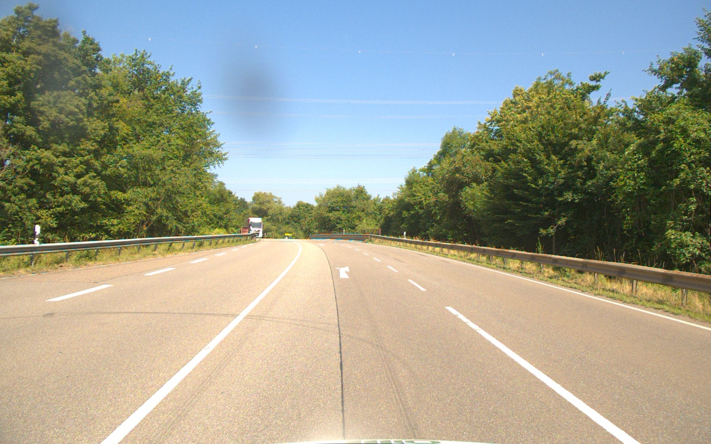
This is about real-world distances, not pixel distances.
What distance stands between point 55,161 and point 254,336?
100ft

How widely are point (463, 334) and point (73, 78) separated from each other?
34.8 meters

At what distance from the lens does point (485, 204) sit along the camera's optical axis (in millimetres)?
35859

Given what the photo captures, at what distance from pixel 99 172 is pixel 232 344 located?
35.0 meters

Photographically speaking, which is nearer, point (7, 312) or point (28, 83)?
point (7, 312)

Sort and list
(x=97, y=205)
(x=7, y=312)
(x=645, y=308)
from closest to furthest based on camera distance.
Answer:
1. (x=7, y=312)
2. (x=645, y=308)
3. (x=97, y=205)

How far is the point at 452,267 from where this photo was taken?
22.3m

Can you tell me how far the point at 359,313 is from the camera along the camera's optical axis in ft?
33.6

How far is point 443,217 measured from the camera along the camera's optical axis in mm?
51409

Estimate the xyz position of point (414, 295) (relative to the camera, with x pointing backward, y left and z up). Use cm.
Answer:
(-1332, -119, -163)

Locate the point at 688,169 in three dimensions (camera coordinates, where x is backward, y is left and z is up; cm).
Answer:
(-1780, -974, 139)

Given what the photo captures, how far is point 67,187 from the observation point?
38.1m

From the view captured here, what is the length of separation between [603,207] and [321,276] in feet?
53.6

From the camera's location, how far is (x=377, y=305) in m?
11.4

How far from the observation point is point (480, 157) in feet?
162

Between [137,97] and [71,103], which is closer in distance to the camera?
[71,103]

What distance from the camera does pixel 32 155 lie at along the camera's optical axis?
109 feet

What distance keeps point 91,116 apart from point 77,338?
3371cm

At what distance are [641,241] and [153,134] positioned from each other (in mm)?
35290

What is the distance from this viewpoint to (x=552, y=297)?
514 inches

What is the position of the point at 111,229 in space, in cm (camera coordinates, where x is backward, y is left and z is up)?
(-3978, 1665, -70)

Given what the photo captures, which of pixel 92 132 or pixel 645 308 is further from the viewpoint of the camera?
pixel 92 132

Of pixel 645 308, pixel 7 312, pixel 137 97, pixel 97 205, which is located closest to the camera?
pixel 7 312
